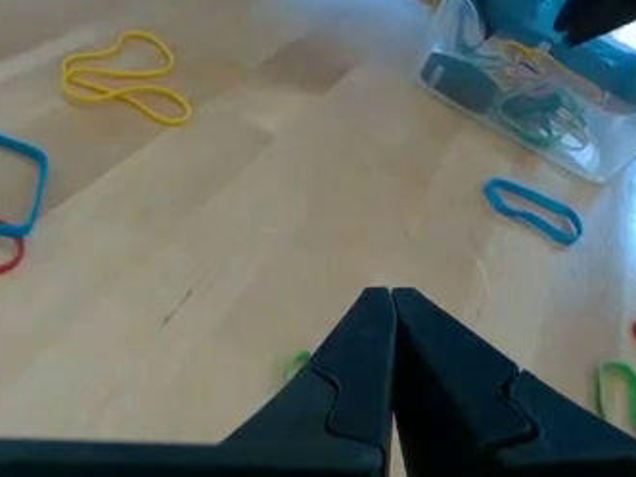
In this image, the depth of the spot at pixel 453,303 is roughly 33.4 cm.
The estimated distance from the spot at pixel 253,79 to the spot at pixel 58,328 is 22.5 cm.
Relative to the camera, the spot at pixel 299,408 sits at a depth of 6.5 cm.
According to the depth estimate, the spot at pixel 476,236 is 38.2 cm from the camera.
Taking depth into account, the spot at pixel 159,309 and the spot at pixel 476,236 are 20.3 cm apart.
